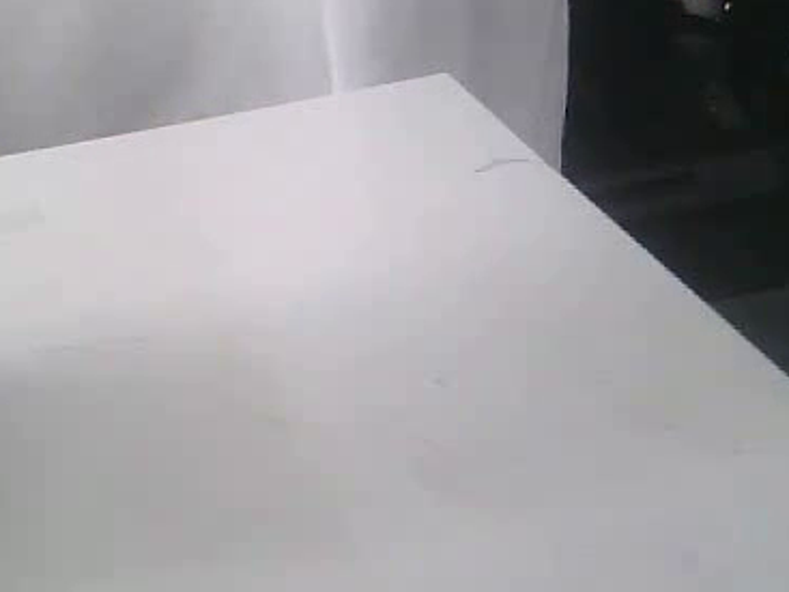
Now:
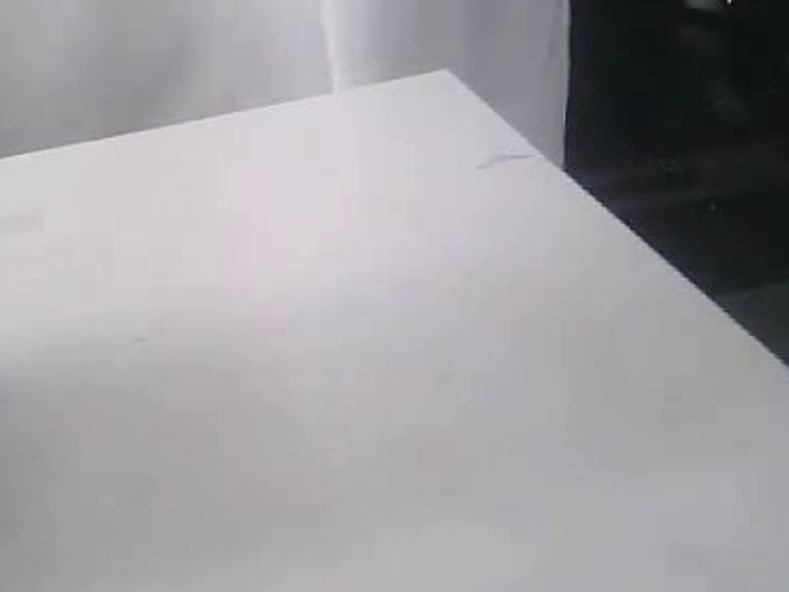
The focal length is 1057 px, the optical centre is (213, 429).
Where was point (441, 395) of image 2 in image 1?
[439, 396]
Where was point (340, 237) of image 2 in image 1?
[339, 239]
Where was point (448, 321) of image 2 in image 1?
[446, 323]
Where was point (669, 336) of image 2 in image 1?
[667, 340]
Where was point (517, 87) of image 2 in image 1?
[516, 90]
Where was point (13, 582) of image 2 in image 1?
[10, 580]
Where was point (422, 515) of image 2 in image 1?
[419, 516]
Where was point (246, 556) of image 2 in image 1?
[242, 556]
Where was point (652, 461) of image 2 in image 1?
[649, 464]
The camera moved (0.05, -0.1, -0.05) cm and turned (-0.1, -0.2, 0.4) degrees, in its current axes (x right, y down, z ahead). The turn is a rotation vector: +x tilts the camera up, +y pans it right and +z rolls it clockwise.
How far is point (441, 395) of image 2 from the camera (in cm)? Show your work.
In image 1: (439, 396)
Lens distortion: small
Without the rotation = (439, 396) rotated by (0.1, 0.2, -0.4) degrees = (443, 393)
Disparity in x = 443 − 441 = 2 px, too small to triangulate
Depth by eye ≈ 42.9 cm
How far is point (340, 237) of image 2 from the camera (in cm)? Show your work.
In image 1: (339, 239)
Lens distortion: small
Without the rotation = (339, 239) rotated by (0.1, 0.2, -0.4) degrees = (341, 236)
Disparity in x = 341 − 340 = 1 px, too small to triangulate
Depth by eye ≈ 54.6 cm
